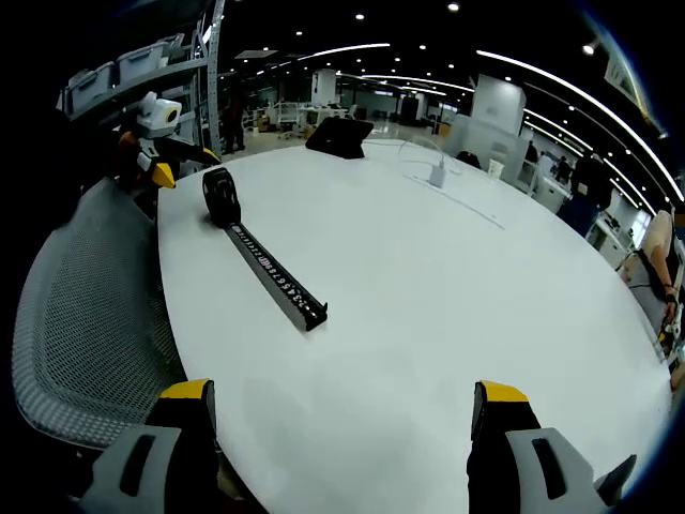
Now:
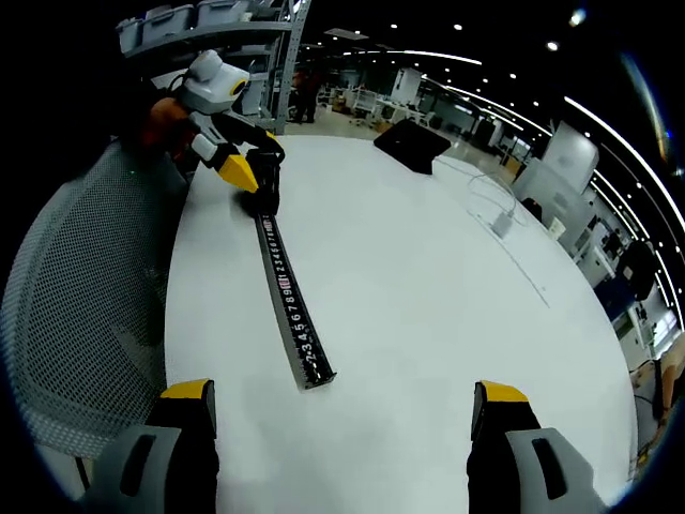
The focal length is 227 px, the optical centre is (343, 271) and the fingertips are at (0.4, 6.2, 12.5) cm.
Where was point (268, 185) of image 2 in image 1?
[228, 197]
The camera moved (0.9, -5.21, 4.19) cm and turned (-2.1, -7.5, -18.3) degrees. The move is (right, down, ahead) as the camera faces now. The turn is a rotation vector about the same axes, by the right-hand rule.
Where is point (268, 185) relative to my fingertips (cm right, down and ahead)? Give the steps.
In image 1: (228, 197)
Lens distortion: too large to triangulate
Depth: about 27.4 cm
Right of the camera: about -10.0 cm
Down from the camera: about -11.4 cm
From the fingertips = (right, down, depth) - fingertips = (-10.0, -11.4, 27.4) - (0.4, 6.2, 12.5) = (-10.4, -17.6, 14.9) cm
Would the fingertips close on that exact spot? no
